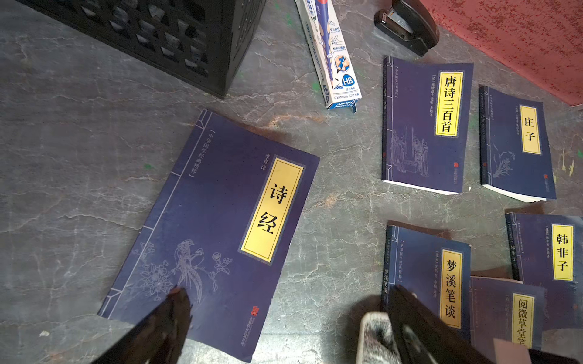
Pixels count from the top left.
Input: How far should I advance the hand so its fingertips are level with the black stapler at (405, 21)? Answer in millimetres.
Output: roughly 325 millimetres
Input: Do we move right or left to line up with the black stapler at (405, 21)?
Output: right
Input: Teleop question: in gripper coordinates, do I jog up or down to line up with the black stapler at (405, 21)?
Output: up
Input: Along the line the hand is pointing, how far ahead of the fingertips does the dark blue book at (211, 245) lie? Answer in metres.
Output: roughly 0.082 metres
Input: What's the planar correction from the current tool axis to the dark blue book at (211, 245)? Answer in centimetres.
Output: 7.2 centimetres to the left, 4.8 centimetres down
